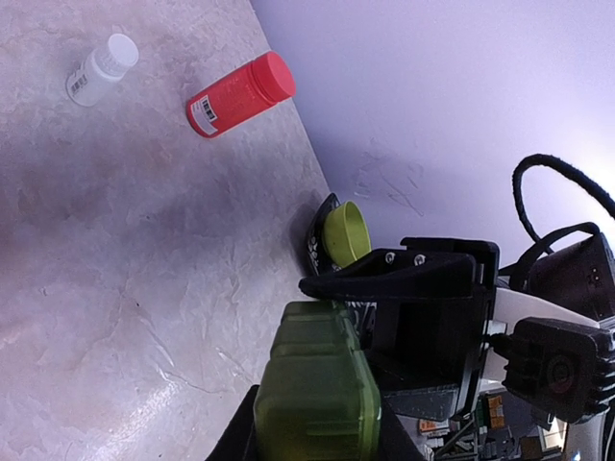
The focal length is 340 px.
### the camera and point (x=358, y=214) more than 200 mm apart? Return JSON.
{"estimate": true}

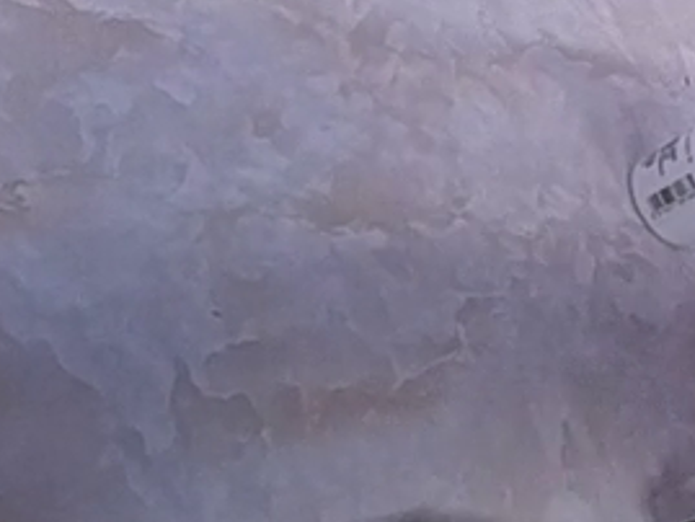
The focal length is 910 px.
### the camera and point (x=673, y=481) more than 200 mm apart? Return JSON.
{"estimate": true}

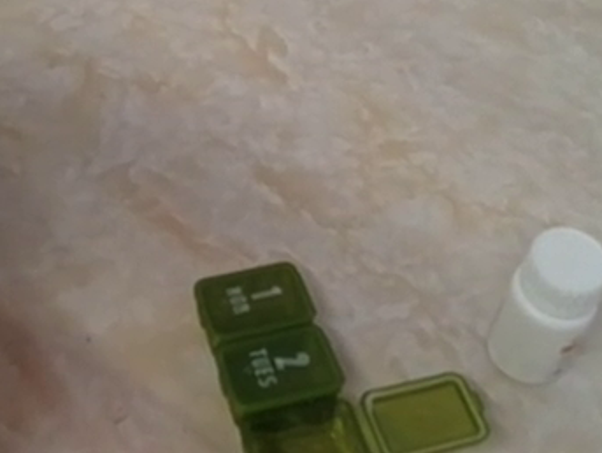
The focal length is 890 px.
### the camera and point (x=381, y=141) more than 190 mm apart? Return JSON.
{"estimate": true}

